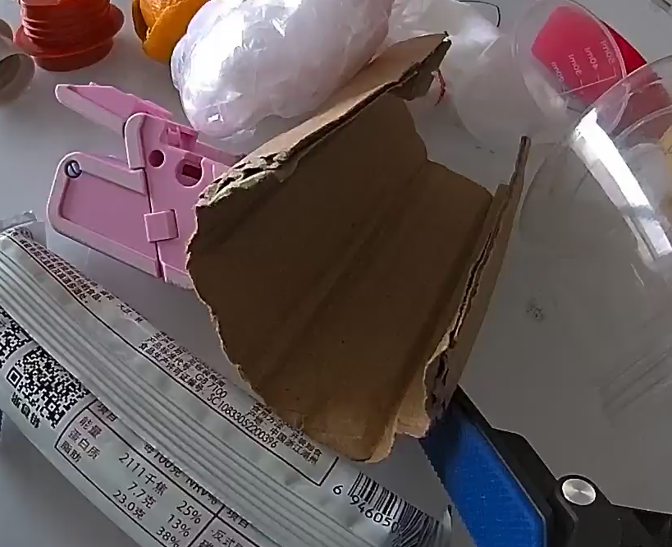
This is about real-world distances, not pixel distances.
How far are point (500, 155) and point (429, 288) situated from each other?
8.2 cm

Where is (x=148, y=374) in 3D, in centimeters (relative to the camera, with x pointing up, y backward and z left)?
(-2.0, -9.4, 3.6)

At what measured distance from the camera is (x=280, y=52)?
0.368 ft

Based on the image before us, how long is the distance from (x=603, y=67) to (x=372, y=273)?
6.51 inches

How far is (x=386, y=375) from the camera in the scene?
11.7 cm

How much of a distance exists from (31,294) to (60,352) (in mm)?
16

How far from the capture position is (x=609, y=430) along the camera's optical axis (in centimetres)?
13.3

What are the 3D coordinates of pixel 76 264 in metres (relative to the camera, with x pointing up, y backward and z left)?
(0.002, -0.127, 0.071)

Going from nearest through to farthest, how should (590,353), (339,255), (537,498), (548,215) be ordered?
(537,498) < (339,255) < (590,353) < (548,215)

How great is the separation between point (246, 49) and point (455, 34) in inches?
4.72

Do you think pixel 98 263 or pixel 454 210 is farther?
pixel 454 210

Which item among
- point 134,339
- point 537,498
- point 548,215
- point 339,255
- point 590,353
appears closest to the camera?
point 537,498

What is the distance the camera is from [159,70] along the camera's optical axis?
0.178 metres

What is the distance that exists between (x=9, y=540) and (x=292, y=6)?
0.475 ft

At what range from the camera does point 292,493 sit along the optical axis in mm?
89

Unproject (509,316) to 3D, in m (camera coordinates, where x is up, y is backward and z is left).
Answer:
(-0.013, -0.147, -0.053)

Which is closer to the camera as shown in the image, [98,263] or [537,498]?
[537,498]

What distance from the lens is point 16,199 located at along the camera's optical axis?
133mm

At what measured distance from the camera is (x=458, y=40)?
0.633 ft

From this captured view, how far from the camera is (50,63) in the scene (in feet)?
0.536

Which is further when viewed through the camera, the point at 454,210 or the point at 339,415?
the point at 454,210

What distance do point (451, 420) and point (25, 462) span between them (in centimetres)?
9.6

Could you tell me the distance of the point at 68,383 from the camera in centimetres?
8.6
